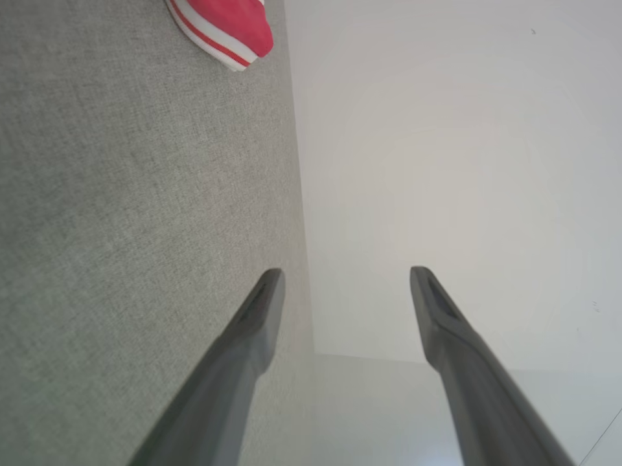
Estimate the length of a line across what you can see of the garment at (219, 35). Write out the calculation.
Actual size ~ 4.9 cm
Edge pixels: (185, 35), (272, 35)
Size in pixels = 272 - 185 = 87 px
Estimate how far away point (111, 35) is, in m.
0.125
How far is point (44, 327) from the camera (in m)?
0.109
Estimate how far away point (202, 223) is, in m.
0.189
